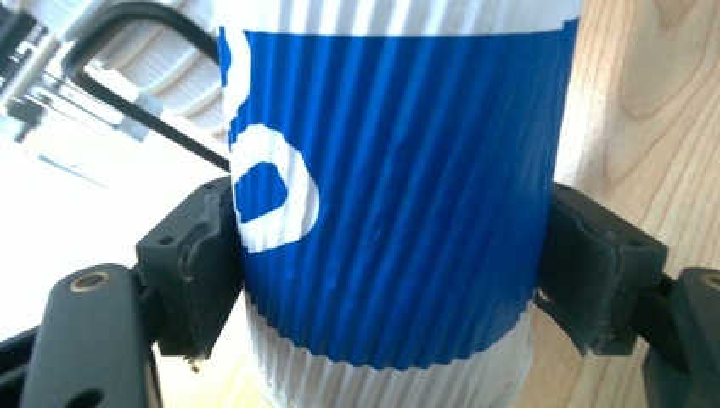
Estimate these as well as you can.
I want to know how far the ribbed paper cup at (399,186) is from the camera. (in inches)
Close to 2.2 inches.
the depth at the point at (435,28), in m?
Depth: 0.048 metres.
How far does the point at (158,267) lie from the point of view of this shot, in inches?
That's 2.6 inches.
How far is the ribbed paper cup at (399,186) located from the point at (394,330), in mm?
Roughly 27 millimetres in a straight line.
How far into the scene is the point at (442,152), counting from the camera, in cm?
That's 5.4 centimetres.
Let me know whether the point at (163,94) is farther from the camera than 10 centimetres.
Yes.
